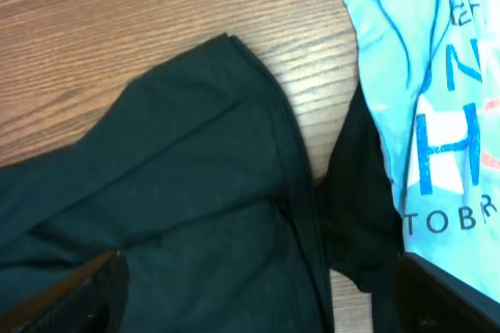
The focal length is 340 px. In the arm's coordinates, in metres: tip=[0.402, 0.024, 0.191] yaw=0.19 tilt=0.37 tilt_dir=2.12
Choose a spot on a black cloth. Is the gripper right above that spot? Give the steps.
Black cloth: at (177, 188)
Going straight down, the gripper lands at: (291, 170)
Error right in the image ≈ -0.103 m
Error up in the image ≈ -0.019 m
Image right, in the arm's axes = (cos(yaw), sin(yaw)) = (cos(0.19), sin(0.19)) = (0.982, 0.189)
Image up, in the arm's axes = (-sin(yaw), cos(yaw)) = (-0.189, 0.982)
Move = error right × image right + error up × image up = -0.103 × (0.982, 0.189) + (-0.019) × (-0.189, 0.982) = (-0.098, -0.038) m
Goal = tip + move = (0.402, 0.024) + (-0.098, -0.038) = (0.304, -0.014) m
Length of the move = √((-0.098)² + (-0.038)²) = 0.105 m
Lined up (within 0.02 m)? 0.105 ≥ 0.02, so no
